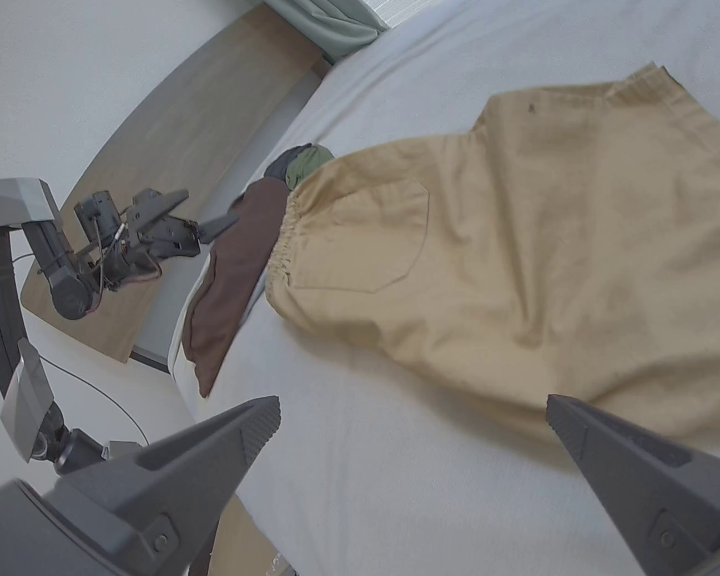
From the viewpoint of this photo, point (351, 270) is 254 mm away.
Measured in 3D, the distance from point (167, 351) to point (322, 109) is 915 mm.
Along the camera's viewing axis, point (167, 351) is 884 mm out.
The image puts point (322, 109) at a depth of 776 mm.
